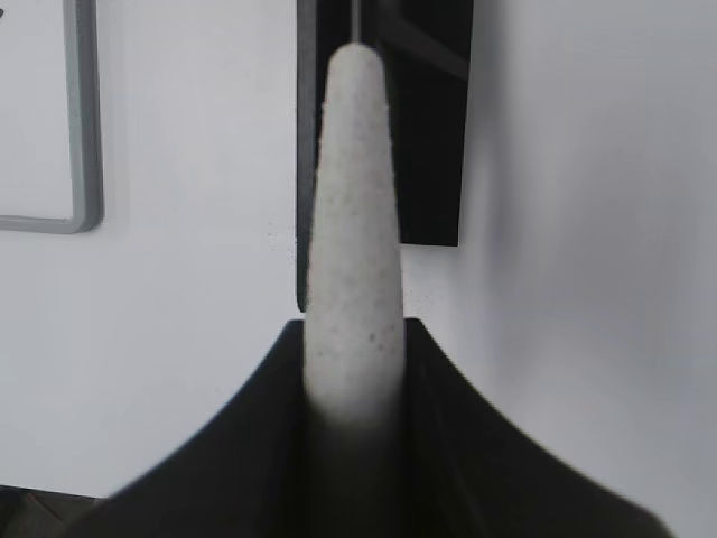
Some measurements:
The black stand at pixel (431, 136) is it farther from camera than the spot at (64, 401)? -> nope
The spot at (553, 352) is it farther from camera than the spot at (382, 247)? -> yep
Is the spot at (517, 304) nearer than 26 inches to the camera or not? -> yep
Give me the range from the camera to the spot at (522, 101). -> Approximately 9.9 inches.
